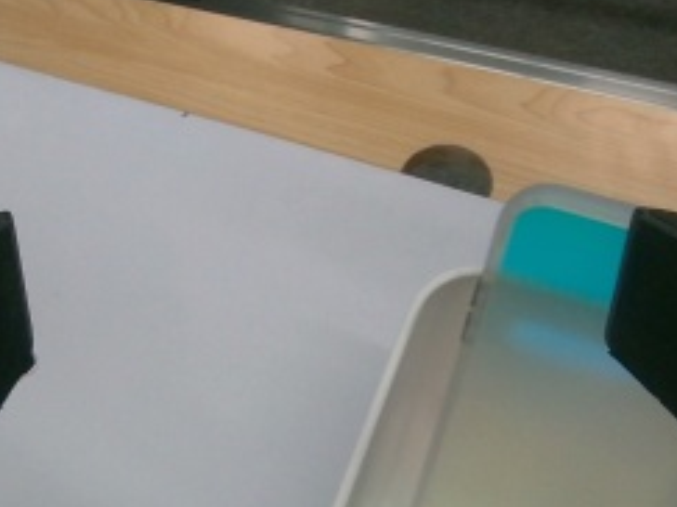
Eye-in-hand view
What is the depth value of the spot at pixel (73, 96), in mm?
369mm
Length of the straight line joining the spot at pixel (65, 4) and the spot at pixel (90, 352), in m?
0.306m
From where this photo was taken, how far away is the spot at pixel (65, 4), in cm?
44.7cm
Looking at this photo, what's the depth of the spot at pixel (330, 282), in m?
0.292m
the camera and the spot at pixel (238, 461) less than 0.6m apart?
Yes
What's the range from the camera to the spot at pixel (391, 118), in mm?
369mm
